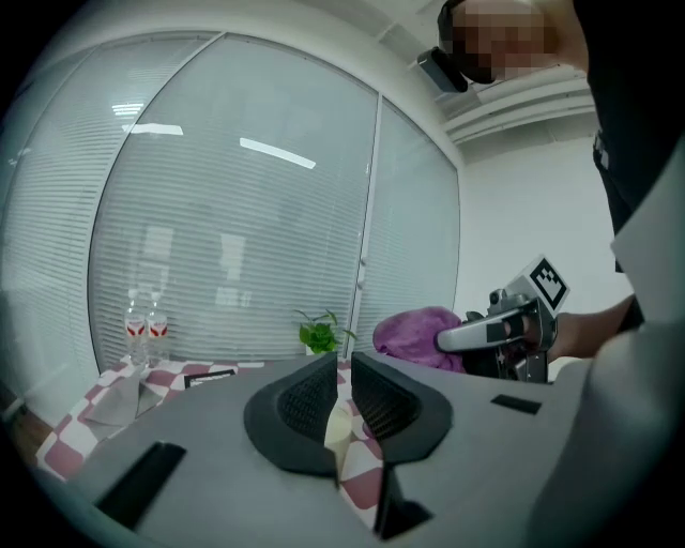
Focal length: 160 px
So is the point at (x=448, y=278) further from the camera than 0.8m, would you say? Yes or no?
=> Yes.
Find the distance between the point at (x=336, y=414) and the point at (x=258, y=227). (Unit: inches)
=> About 24in, straight-line.
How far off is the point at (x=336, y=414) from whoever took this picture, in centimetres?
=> Somewhere near 33cm.
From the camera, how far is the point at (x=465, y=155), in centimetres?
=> Approximately 142cm.
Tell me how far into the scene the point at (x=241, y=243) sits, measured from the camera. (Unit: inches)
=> About 20in from the camera.
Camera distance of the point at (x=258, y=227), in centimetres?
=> That's 53cm.
